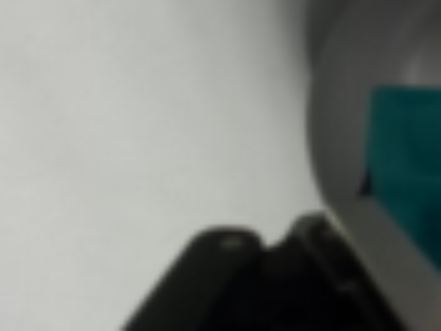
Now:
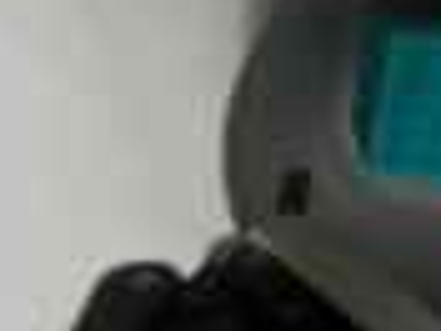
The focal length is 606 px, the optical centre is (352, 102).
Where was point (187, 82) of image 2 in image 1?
[264, 95]
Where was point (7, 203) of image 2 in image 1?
[125, 227]
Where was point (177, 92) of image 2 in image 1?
[257, 105]
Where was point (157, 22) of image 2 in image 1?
[230, 45]
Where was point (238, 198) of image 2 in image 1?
[324, 181]
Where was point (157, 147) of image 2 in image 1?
[247, 158]
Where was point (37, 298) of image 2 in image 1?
hidden
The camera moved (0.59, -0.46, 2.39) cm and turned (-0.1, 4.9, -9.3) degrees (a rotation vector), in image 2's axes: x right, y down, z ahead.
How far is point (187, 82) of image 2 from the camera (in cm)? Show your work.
In image 1: (264, 95)
Lens distortion: small
Without the rotation = (264, 95) rotated by (0.1, -4.9, 9.3) degrees = (213, 75)
Disparity in x = 213 - 187 = 26 px
Pixels from centre = 213 - 352 = -139 px
Depth = (focal length · move right - pixels from centre · move ahead) / disparity = (606 · 0.59 - (-139) · 2.39) / 26 = (357.54 - (-332.21)) / 26 = 689.75 / 26 = 26.5 cm
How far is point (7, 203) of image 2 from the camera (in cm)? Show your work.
In image 1: (125, 227)
Lens distortion: small
Without the rotation = (125, 227) rotated by (0.1, -4.9, 9.3) degrees = (46, 187)
Disparity in x = 46 - 7 = 39 px
Pixels from centre = 46 - 352 = -306 px
Depth = (focal length · move right - pixels from centre · move ahead) / disparity = (606 · 0.59 - (-306) · 2.39) / 39 = (357.54 - (-731.34)) / 39 = 1088.88 / 39 = 27.9 cm
